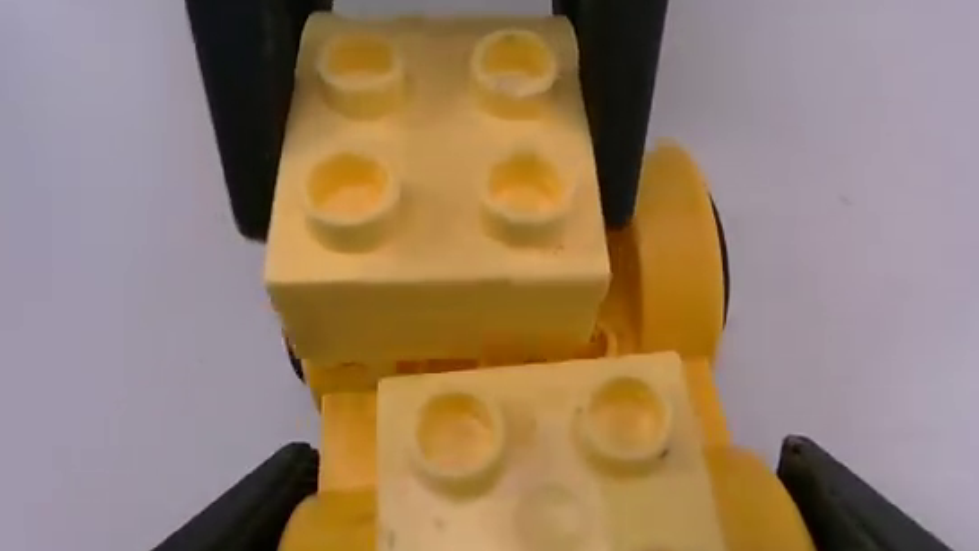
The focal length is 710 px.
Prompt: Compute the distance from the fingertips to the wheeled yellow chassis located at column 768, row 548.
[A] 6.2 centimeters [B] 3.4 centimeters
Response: B

